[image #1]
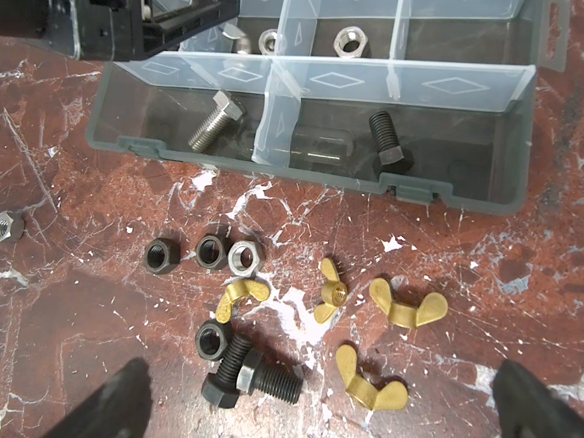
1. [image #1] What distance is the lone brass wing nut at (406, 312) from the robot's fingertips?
The gap is 5.1 in.
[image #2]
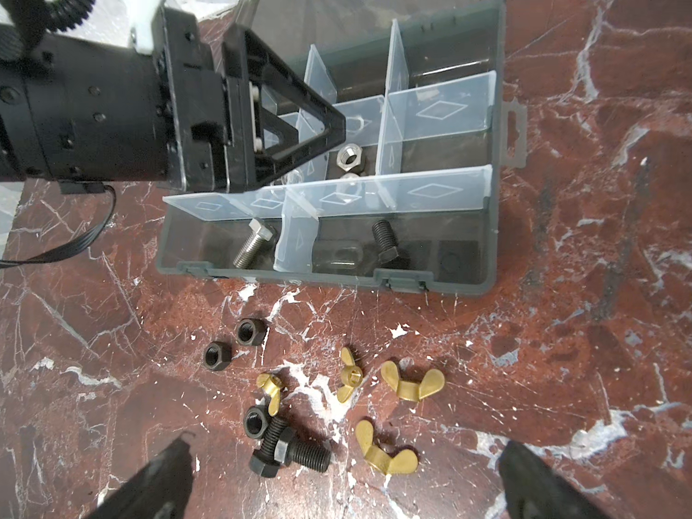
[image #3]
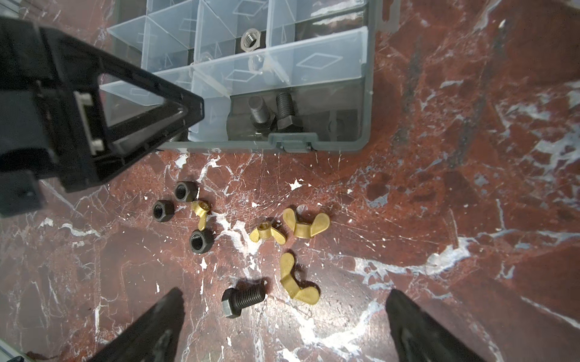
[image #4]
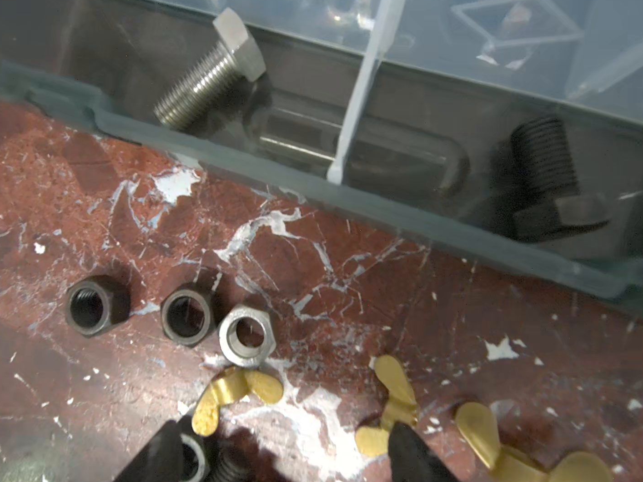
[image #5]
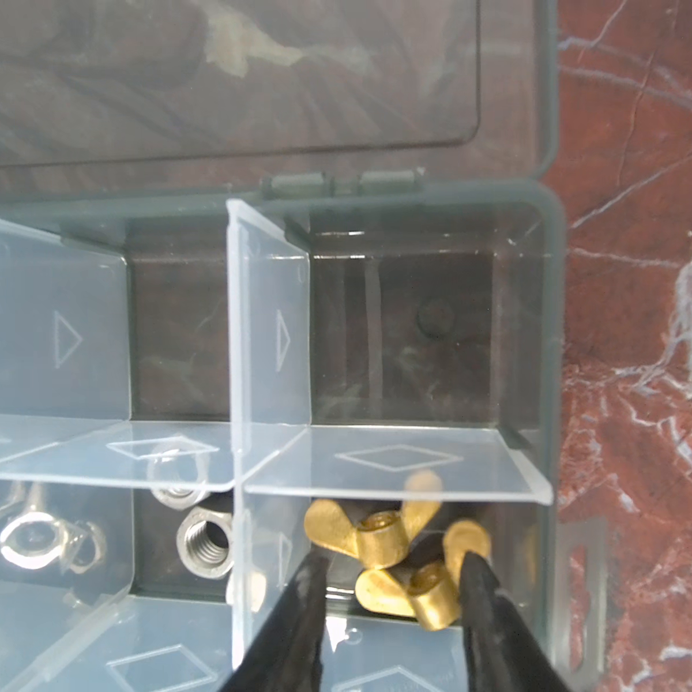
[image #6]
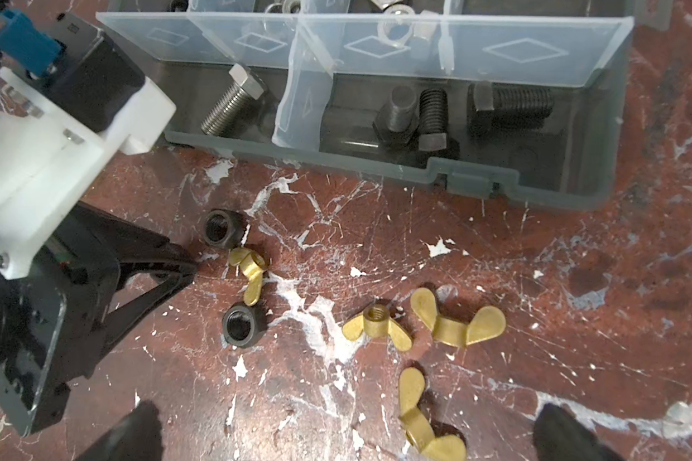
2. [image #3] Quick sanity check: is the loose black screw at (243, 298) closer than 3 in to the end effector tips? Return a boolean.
False
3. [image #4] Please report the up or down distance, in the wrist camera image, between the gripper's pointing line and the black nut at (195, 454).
Target offset 1.7 in down.
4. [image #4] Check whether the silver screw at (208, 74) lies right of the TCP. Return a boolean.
False
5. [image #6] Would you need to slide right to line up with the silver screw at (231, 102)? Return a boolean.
False
